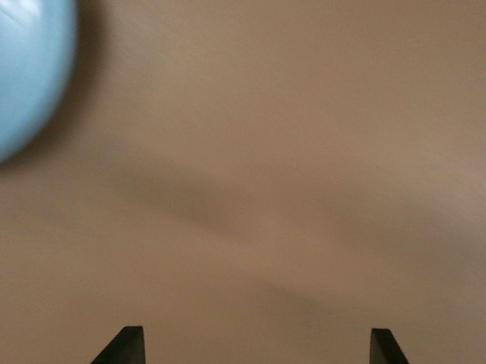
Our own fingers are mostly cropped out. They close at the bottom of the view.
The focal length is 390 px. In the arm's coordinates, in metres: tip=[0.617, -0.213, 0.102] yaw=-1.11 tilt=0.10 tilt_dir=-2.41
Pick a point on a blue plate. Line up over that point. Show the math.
Blue plate: pixel (17, 5)
Spot straight below the gripper: (262, 266)
Gap right in the picture ≈ -0.139 m
Gap up in the picture ≈ 0.170 m
Picture right, in the arm's axes = (cos(yaw), sin(yaw)) = (cos(-1.11), sin(-1.11)) = (0.445, -0.896)
Picture up, in the arm's axes = (-sin(yaw), cos(yaw)) = (0.896, 0.445)
Move = gap right × picture right + gap up × picture up = -0.139 × (0.445, -0.896) + 0.170 × (0.896, 0.445) = (0.090, 0.200) m
Goal = tip + move = (0.617, -0.213) + (0.090, 0.200) = (0.707, -0.013) m
Length of the move = √(0.090² + 0.200²) = 0.219 m
Lined up before the move (within 0.02 m)? 0.219 ≥ 0.02, so no
